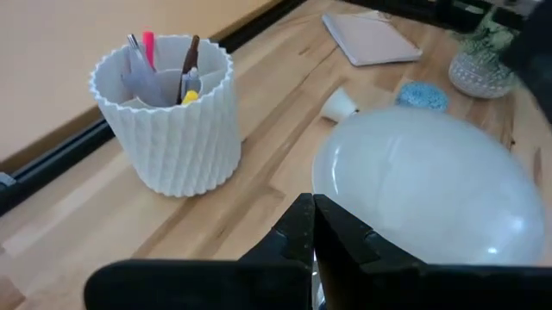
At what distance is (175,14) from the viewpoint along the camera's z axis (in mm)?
584

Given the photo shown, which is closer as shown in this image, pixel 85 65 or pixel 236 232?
pixel 236 232

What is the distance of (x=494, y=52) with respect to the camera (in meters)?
0.35

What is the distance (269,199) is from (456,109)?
1.028 ft

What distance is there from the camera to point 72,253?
0.25 metres

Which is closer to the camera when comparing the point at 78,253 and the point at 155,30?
the point at 78,253

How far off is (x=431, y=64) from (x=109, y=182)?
522mm

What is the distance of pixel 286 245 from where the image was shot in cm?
6.5

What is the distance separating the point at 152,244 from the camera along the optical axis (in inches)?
10.34

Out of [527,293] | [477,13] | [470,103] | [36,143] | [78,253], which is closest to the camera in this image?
[527,293]

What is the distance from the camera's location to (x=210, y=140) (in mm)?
246

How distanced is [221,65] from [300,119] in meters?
0.15

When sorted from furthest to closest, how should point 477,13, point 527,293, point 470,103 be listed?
point 470,103 → point 477,13 → point 527,293

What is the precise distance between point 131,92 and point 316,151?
209 millimetres

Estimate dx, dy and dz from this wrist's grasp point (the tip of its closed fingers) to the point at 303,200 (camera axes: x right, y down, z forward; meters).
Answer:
(-0.002, -0.004, -0.012)

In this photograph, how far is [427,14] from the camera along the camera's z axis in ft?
1.89

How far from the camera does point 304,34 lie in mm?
533

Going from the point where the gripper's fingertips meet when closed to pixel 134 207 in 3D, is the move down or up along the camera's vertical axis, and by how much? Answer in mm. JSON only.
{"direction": "down", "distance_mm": 33}

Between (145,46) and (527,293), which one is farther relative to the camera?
(145,46)

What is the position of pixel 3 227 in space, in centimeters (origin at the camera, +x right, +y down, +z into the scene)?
(-26.5, 6.7, 26.7)

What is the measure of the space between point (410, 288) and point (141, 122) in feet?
0.70

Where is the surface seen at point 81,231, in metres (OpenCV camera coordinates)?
(-0.191, 0.071, 0.267)

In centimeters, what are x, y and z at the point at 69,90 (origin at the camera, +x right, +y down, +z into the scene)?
(-31.1, -10.0, 41.0)

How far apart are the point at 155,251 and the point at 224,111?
0.476 feet

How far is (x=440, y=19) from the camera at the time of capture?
0.20 m

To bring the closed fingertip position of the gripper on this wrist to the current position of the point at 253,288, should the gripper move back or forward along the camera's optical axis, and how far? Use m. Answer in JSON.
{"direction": "back", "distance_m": 0.075}

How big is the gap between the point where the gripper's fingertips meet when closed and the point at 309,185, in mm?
205
